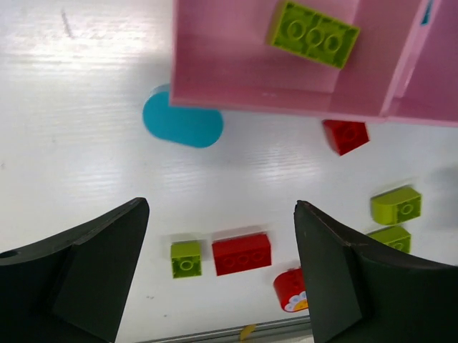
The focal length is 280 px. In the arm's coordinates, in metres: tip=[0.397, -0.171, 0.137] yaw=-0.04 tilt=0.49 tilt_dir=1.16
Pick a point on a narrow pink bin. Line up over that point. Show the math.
Narrow pink bin: pixel (226, 68)
Where the gripper would land: (201, 148)
Error right in the picture ≈ 0.026 m
Error up in the picture ≈ 0.061 m
Picture right, in the arm's axes = (cos(yaw), sin(yaw)) = (cos(-0.04), sin(-0.04)) = (0.999, -0.040)
Picture up, in the arm's axes = (-sin(yaw), cos(yaw)) = (0.040, 0.999)
Move = error right × picture right + error up × picture up = 0.026 × (0.999, -0.040) + 0.061 × (0.040, 0.999) = (0.028, 0.060) m
Goal = tip + move = (0.397, -0.171) + (0.028, 0.060) = (0.425, -0.111) m
Distance to move = √(0.028² + 0.060²) = 0.066 m
Lined up to begin with (within 0.02 m)? 0.066 ≥ 0.02, so no
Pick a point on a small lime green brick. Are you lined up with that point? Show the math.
Small lime green brick: pixel (184, 254)
Where the gripper would land: (201, 148)
Error right in the picture ≈ -0.019 m
Error up in the picture ≈ -0.121 m
Picture right, in the arm's axes = (cos(yaw), sin(yaw)) = (cos(-0.04), sin(-0.04)) = (0.999, -0.040)
Picture up, in the arm's axes = (-sin(yaw), cos(yaw)) = (0.040, 0.999)
Move = error right × picture right + error up × picture up = -0.019 × (0.999, -0.040) + (-0.121) × (0.040, 0.999) = (-0.024, -0.120) m
Goal = tip + move = (0.397, -0.171) + (-0.024, -0.120) = (0.373, -0.291) m
Distance to move = √((-0.024)² + (-0.120)²) = 0.122 m
Lined up (within 0.02 m)? 0.122 ≥ 0.02, so no
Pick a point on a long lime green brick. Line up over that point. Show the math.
Long lime green brick: pixel (303, 31)
Where the gripper would land: (201, 148)
Error right in the picture ≈ 0.079 m
Error up in the picture ≈ 0.088 m
Picture right, in the arm's axes = (cos(yaw), sin(yaw)) = (cos(-0.04), sin(-0.04)) = (0.999, -0.040)
Picture up, in the arm's axes = (-sin(yaw), cos(yaw)) = (0.040, 0.999)
Move = error right × picture right + error up × picture up = 0.079 × (0.999, -0.040) + 0.088 × (0.040, 0.999) = (0.082, 0.085) m
Goal = tip + move = (0.397, -0.171) + (0.082, 0.085) = (0.479, -0.086) m
Distance to move = √(0.082² + 0.085²) = 0.118 m
Lined up to begin with (within 0.02 m)? 0.118 ≥ 0.02, so no
